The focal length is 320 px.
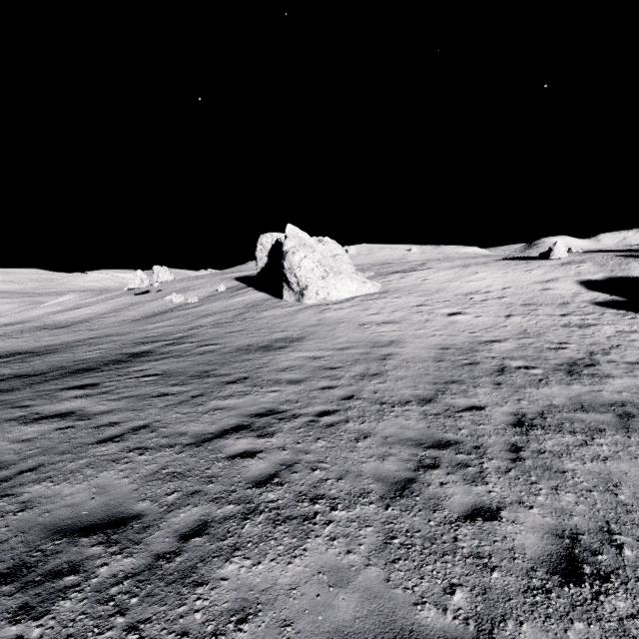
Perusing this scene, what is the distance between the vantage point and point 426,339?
1539 cm

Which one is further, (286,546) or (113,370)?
(113,370)

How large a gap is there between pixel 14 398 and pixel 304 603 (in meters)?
12.7

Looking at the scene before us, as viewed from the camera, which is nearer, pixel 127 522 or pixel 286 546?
pixel 286 546

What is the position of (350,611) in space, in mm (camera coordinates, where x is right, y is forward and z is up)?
(311, 3158, -2887)

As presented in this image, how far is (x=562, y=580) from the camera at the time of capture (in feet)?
11.4

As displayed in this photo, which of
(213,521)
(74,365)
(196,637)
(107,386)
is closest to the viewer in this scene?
(196,637)

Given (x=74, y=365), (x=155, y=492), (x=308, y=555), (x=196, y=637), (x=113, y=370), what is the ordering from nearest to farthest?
(x=196, y=637), (x=308, y=555), (x=155, y=492), (x=113, y=370), (x=74, y=365)

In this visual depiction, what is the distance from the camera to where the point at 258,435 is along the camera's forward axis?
6992 mm

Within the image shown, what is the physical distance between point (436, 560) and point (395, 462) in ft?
6.88

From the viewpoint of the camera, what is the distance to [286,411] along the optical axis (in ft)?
27.0

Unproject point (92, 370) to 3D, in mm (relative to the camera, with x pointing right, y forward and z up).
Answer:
(-9975, 14031, -2258)

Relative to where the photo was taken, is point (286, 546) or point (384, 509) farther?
point (384, 509)

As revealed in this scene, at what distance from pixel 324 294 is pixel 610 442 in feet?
74.0

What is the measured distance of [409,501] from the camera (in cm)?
477

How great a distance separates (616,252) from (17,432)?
150ft

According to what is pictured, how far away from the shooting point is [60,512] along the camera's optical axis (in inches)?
186

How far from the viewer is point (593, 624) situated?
3018 millimetres

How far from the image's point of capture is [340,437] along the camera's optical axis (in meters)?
6.79

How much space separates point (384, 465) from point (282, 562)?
2.58m

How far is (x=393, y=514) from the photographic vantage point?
14.8 ft

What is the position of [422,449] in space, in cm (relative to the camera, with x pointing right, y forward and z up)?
(203, 627, -256)

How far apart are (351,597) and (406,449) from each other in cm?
330
